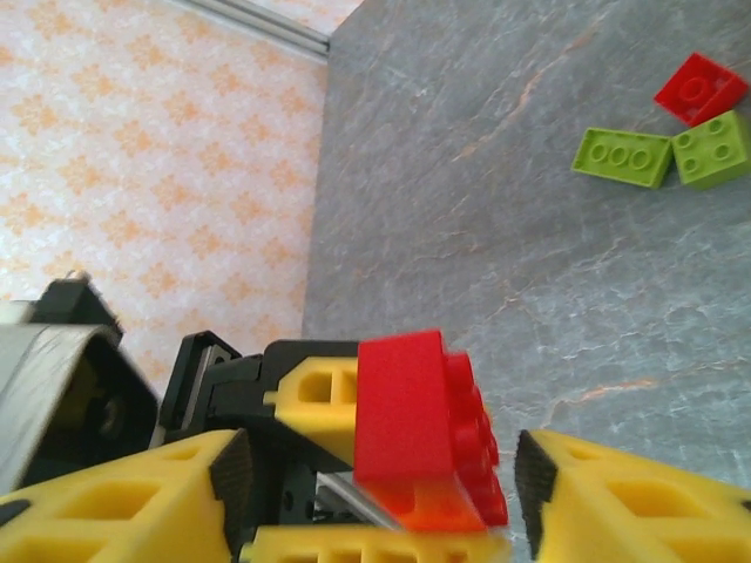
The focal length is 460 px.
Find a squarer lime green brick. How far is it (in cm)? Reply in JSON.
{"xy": [712, 149], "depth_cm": 25.2}
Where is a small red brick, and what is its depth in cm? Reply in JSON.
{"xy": [701, 88], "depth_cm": 26.6}
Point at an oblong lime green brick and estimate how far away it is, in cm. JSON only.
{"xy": [622, 156], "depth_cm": 31.0}
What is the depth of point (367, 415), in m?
0.092
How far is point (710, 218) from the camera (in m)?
0.269
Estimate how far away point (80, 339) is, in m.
0.088
